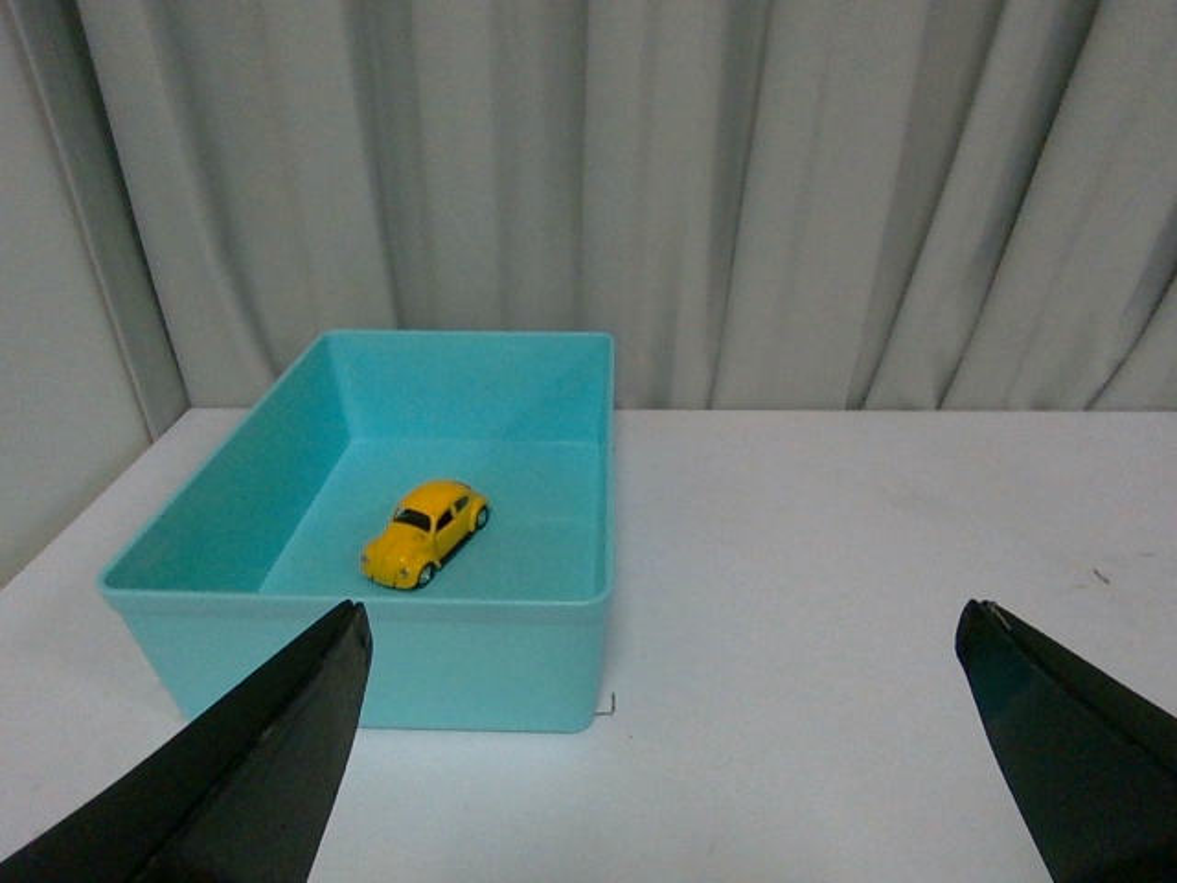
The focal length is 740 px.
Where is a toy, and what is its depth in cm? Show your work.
Location: (438, 516)
Edge pixels: (376, 581), (468, 486)
Apparent size = √((468 − 376)² + (581 − 486)²) = 132 px
Physical size ≈ 8.7 cm
Depth = focal length × physical size ÷ apparent size = 740 × 8.7 ÷ 132 = 48.8 cm
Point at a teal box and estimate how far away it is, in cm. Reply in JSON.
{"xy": [381, 412], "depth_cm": 61.4}
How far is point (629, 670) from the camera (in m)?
0.424
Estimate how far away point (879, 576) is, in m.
0.505
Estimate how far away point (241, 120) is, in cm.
51.1
